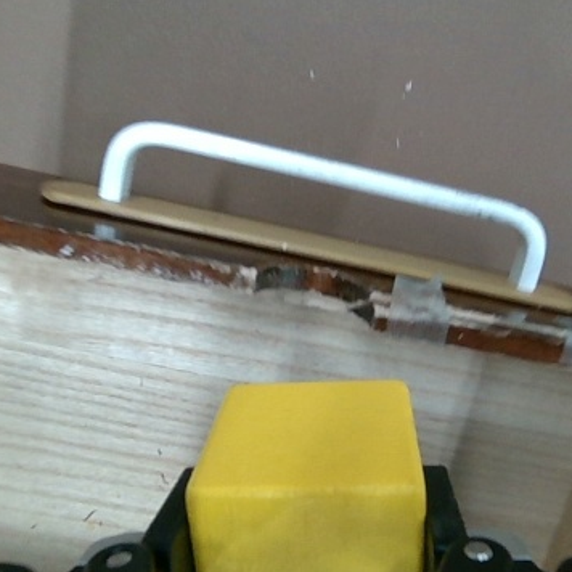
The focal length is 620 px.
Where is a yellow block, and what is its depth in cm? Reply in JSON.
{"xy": [307, 495], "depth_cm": 12.4}
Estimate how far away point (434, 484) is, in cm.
14.5
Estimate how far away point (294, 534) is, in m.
0.125
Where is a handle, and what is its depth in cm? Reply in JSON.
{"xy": [135, 137], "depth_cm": 21.6}
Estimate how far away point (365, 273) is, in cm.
22.0
